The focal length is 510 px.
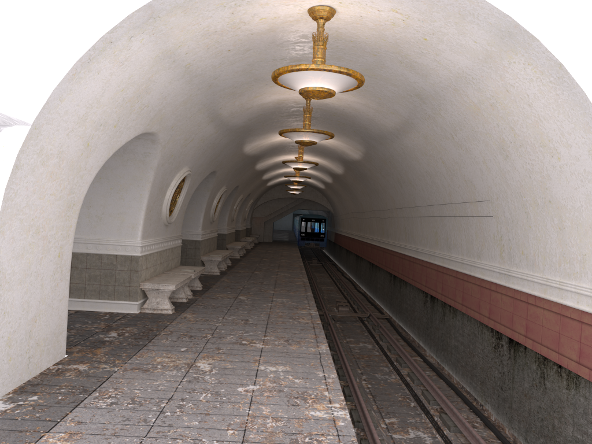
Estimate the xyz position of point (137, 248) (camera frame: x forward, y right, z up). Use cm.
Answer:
(867, -267, -45)

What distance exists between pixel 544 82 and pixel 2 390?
5721 millimetres

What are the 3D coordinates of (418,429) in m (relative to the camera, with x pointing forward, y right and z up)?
(7.27, 1.73, -2.95)

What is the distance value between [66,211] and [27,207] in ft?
2.81

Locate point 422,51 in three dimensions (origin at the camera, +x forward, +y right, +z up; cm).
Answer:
(593, 146, 198)

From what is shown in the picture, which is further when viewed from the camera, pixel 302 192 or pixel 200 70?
pixel 302 192

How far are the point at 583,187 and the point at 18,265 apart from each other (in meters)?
5.50

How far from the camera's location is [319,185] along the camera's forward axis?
29021 mm

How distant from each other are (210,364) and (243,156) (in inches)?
370

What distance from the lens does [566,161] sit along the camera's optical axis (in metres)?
5.20

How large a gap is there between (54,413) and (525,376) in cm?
558

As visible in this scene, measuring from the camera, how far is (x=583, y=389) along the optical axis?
5.41 meters

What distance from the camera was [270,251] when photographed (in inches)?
1016

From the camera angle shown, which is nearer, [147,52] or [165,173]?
[147,52]

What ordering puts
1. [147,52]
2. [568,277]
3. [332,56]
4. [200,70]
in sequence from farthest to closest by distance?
[332,56]
[200,70]
[568,277]
[147,52]

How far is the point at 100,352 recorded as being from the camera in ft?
20.3

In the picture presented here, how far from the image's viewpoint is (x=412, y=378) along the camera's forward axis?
9.06 meters

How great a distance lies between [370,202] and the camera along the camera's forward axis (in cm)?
1786

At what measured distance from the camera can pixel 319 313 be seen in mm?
14776

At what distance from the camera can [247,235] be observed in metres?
32.7

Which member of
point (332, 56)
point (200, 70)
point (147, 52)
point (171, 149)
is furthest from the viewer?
point (171, 149)

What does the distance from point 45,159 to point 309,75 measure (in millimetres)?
2677

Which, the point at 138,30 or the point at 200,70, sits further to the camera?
the point at 200,70
